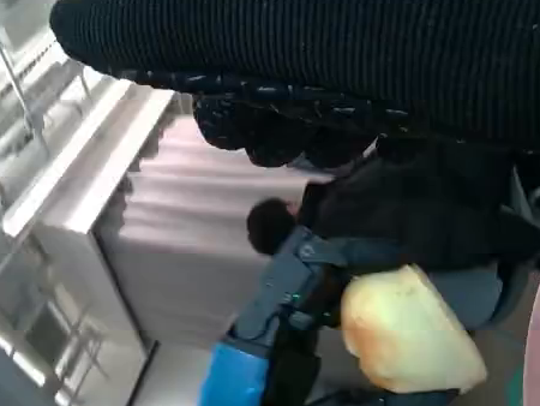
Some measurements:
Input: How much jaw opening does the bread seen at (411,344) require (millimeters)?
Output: 43 millimeters
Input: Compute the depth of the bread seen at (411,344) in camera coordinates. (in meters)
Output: 0.179 meters
